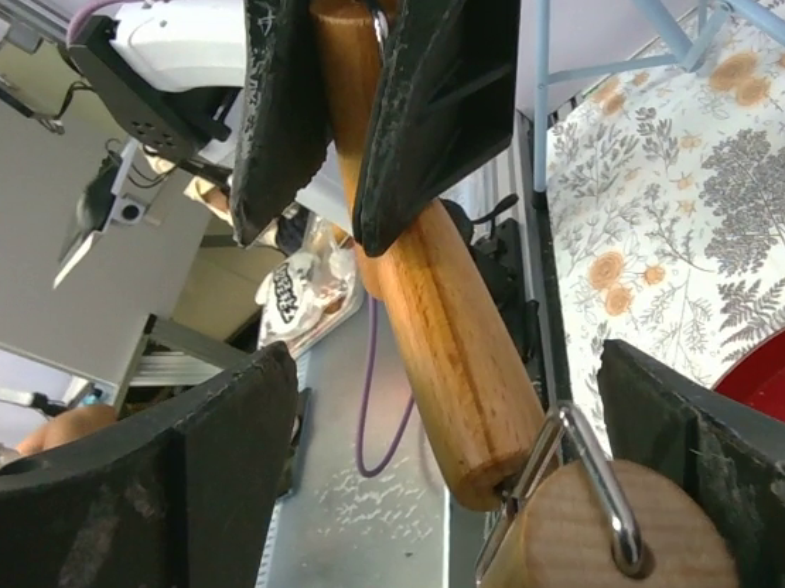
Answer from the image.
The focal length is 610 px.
With one ping from a sonar on the camera, would it pick up the echo off the wooden rolling pin @ (x=468, y=378) after the one off the wooden roller @ (x=552, y=571)?
=> Yes
If a gradient fades the image to black at its bottom edge, which of the wooden rolling pin @ (x=468, y=378) or the wooden roller @ (x=552, y=571) would be dimmed more?
=> The wooden roller
If a photographer sorted just the wooden roller @ (x=552, y=571) and the wooden rolling pin @ (x=468, y=378) into near and far layers, would the wooden roller @ (x=552, y=571) go in the background or the foreground?
=> The foreground
